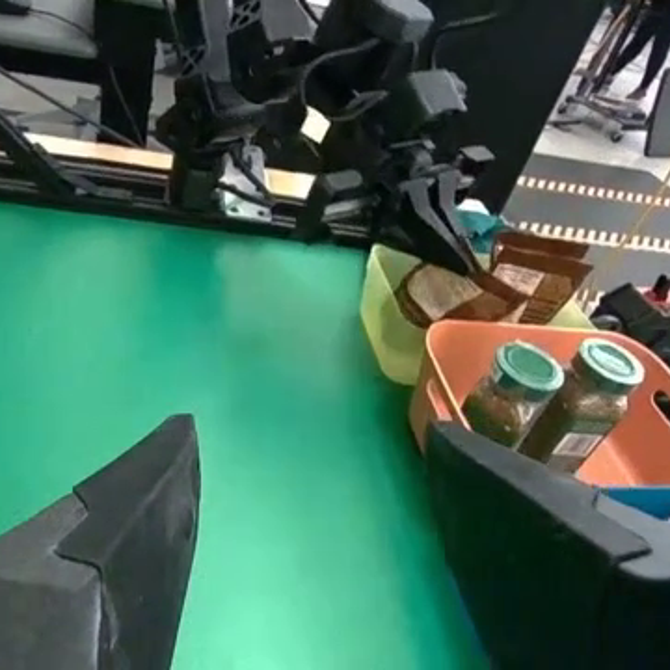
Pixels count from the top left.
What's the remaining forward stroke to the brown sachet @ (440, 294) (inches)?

14.9

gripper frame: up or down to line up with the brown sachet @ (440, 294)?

down

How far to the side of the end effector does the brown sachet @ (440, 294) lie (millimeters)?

137 to the right

